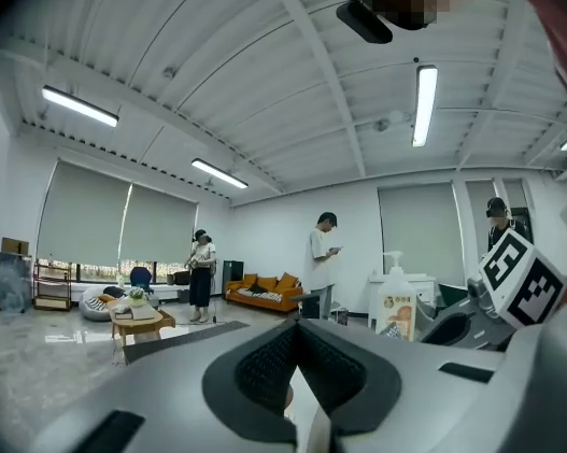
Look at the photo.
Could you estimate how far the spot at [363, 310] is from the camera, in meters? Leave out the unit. 2.6
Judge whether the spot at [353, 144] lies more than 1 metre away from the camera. yes
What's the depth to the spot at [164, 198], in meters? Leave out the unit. 3.5
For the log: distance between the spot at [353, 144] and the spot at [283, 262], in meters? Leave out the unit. 2.7
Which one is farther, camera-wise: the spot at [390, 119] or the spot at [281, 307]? spot at [281, 307]
